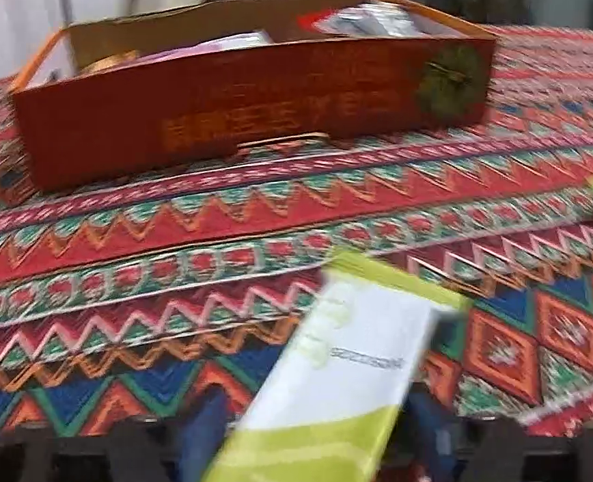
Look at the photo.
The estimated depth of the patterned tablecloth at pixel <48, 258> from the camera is 23.6 centimeters.
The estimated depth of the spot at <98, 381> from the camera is 17.2 centimeters.
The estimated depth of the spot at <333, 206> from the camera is 26.3 centimeters.
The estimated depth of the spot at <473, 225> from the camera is 24.7 centimeters.
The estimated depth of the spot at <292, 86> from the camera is 30.2 centimeters.
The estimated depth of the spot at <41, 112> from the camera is 26.3 centimeters.
